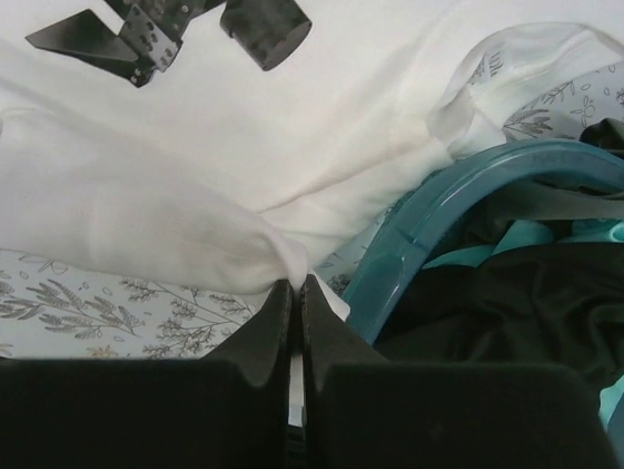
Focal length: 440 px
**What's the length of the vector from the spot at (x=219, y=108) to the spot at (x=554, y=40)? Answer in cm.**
21.1 cm

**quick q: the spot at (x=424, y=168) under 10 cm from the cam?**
no

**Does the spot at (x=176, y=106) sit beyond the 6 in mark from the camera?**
yes

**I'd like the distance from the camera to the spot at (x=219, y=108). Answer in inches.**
9.4 in

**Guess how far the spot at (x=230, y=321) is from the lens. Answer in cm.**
30.1 cm

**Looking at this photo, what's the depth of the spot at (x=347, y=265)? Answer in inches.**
11.7 in

